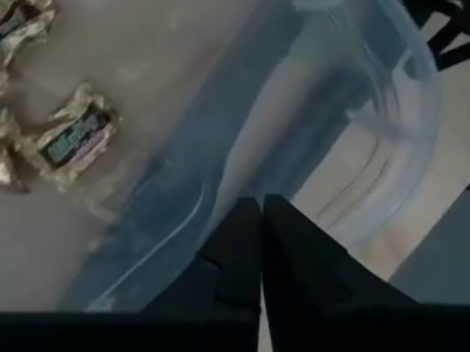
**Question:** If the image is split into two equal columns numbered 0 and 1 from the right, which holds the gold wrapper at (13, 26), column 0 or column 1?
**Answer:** Column 1.

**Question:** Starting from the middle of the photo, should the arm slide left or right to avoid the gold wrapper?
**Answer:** Right.

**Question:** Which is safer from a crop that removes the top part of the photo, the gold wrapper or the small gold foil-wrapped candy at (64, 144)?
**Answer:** The small gold foil-wrapped candy.

